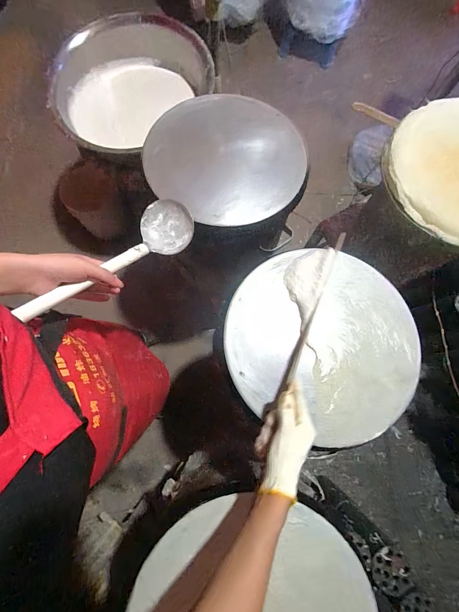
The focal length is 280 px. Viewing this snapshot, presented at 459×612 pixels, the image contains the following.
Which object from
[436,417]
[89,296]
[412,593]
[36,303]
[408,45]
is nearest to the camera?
[36,303]

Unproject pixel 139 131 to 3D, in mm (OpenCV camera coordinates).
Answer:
(-326, -631, 1004)

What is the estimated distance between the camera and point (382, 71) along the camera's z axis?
1.724 meters

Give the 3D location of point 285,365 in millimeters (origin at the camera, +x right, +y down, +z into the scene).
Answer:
(102, 109, 510)

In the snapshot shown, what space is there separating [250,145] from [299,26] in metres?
1.721

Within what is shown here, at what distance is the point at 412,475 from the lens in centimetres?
118.2

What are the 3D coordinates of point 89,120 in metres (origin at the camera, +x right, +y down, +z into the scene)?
(-0.485, -0.640, 0.962)

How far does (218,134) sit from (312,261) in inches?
14.59

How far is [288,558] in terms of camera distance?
0.419m

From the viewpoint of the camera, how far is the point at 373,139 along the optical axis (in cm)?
157.6

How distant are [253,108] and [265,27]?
64.16 inches

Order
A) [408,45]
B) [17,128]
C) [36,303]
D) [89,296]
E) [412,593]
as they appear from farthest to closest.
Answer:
[408,45], [17,128], [412,593], [89,296], [36,303]

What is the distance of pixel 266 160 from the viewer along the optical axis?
639 mm

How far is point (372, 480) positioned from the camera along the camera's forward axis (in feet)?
3.972

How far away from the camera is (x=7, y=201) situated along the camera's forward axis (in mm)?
1442

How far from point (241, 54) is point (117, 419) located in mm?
2301

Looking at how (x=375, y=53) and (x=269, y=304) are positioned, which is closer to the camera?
(x=269, y=304)

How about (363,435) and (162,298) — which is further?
(162,298)

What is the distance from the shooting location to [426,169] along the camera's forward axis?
0.648m

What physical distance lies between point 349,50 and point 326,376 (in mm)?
2278

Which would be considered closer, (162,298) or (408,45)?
(162,298)

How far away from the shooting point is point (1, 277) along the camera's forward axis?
1.113 ft

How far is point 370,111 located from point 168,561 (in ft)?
3.277
